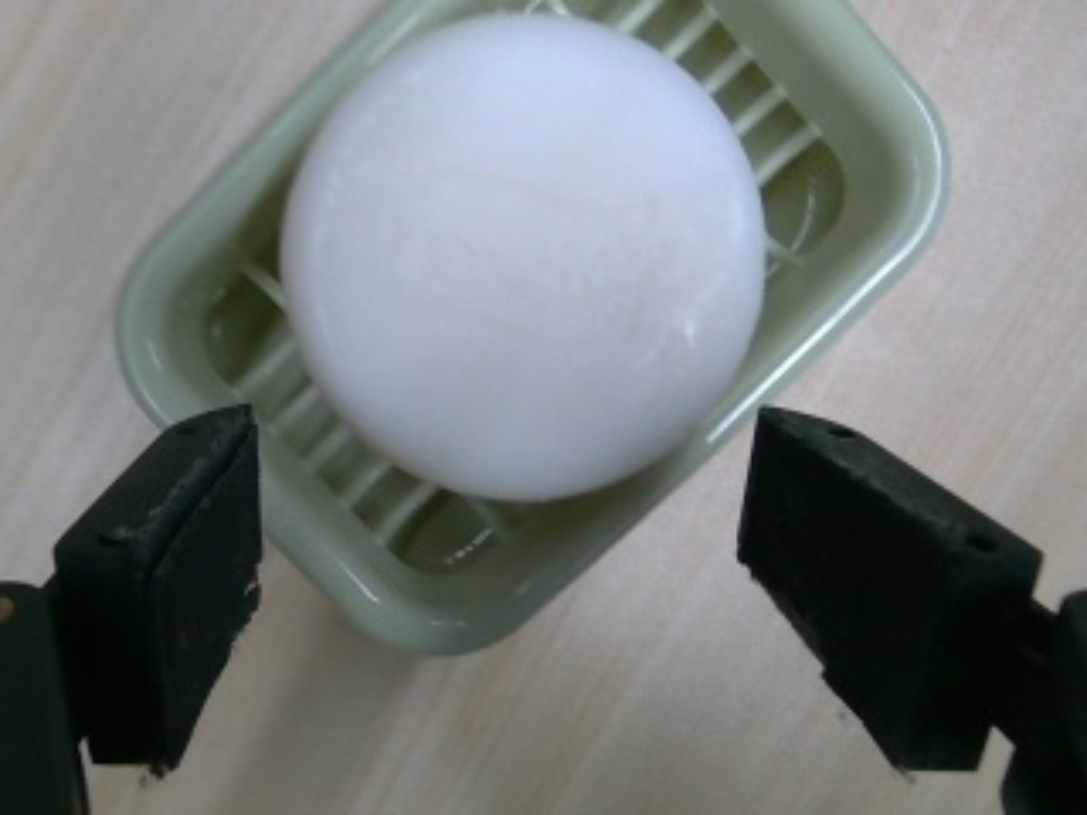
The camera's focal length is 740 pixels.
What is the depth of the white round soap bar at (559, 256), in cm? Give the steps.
Physical size ≈ 6.7 cm
Edges: (283, 256), (762, 256)
Size in pixels = 762 - 283 = 479 px
Distance = focal length * physical size / size in pixels = 740 * 6.7 / 479 = 10.4 cm
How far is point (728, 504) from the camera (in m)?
0.15
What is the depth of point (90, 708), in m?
0.07
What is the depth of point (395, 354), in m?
0.10
